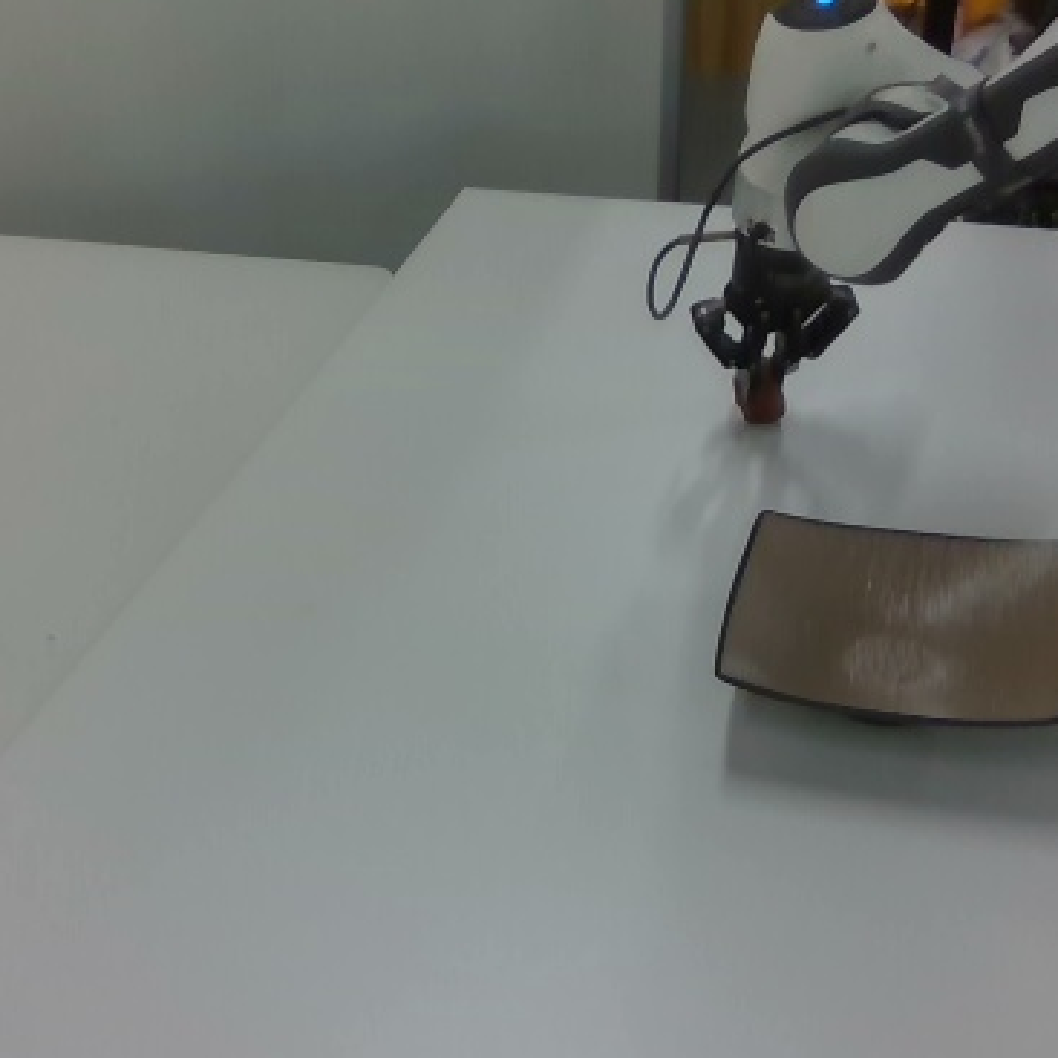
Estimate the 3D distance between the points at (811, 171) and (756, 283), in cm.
19.7
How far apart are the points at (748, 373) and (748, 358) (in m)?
0.022
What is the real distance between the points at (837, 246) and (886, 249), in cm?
3.2
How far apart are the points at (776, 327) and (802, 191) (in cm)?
25.4
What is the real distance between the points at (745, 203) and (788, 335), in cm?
14.5
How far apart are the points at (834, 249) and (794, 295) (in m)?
0.188
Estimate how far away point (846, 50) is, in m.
1.183
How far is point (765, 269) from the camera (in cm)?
134.0
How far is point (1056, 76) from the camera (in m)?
1.030
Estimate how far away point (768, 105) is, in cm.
123.0
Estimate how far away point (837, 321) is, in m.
1.411
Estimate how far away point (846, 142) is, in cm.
115.8
